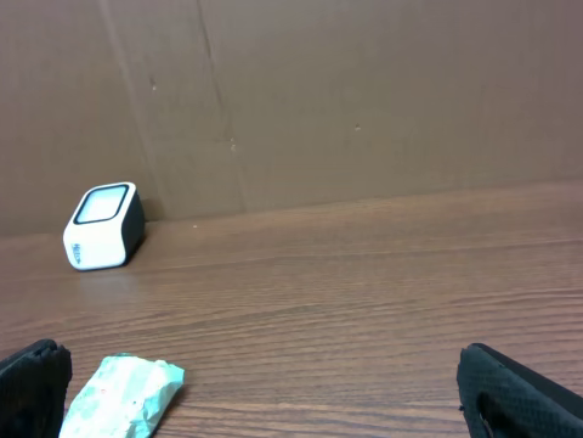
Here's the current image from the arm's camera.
I need to know if the spot at (471, 299) is closer than 0.2 m to the camera. Return a boolean.
Answer: false
How far is the spot at (510, 18) from where the picture was taken (m)? Reply in plain English.
Answer: Looks like 0.506 m.
Compared with the spot at (411, 254), is the spot at (499, 179) closer to the camera? Return a boolean.
Answer: false
Estimate the camera's range to the spot at (29, 208). (Unit: m) Reply in plain English.
Answer: 0.726 m or so.
Tell which is farther away: the spot at (357, 155) or the spot at (11, 323). Reply in plain English.
Answer: The spot at (357, 155) sits farther back.
How far from the spot at (357, 155) is the spot at (499, 179) (m)? Reply in plain English.
Answer: Roughly 0.211 m.
